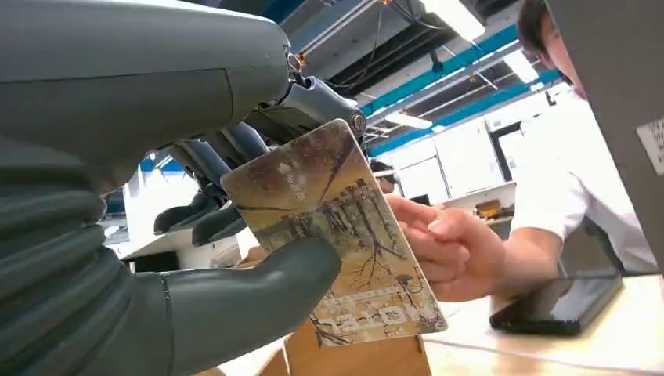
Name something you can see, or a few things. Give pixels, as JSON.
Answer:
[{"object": "card", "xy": [337, 235]}]

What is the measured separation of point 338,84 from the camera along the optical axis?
3.378 metres

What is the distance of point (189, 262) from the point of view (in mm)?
921
